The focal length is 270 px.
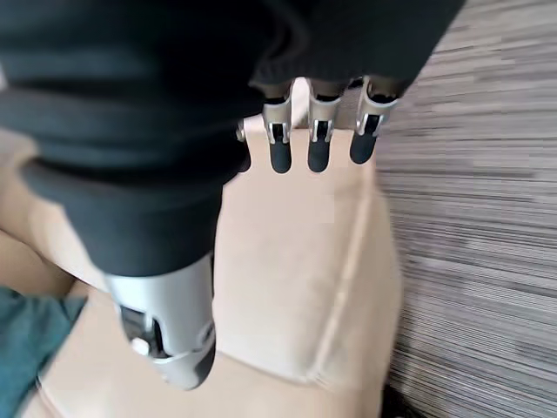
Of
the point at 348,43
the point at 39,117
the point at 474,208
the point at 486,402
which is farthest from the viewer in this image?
the point at 474,208

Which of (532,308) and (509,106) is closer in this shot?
(532,308)

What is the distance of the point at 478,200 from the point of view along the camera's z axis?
61.7 centimetres

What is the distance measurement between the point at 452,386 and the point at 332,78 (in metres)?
0.627

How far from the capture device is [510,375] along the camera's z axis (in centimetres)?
47.0

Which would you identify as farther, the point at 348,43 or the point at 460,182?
the point at 460,182

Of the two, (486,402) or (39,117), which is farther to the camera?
(486,402)

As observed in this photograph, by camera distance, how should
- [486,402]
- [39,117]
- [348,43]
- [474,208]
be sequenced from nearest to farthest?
[39,117] → [348,43] → [486,402] → [474,208]

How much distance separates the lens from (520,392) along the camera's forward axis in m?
0.455

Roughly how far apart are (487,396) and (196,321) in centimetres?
63.4

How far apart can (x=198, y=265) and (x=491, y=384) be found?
64.4 cm

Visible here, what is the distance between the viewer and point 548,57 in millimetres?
681

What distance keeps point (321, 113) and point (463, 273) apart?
59.1 centimetres

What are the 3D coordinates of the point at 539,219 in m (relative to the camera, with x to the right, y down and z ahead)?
(0.551, -0.006, 0.553)

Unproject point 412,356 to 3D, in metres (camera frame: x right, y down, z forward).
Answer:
(0.288, 0.265, 0.543)

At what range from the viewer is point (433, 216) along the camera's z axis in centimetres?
64.2

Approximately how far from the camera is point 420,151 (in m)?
0.723

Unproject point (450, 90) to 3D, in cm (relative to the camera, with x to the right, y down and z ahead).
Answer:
(50.6, -36.3, 75.9)

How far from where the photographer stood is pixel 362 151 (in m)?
0.172

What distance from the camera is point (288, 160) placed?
0.183 m

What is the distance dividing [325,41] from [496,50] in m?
1.019

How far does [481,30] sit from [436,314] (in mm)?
832

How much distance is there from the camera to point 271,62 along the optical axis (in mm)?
66
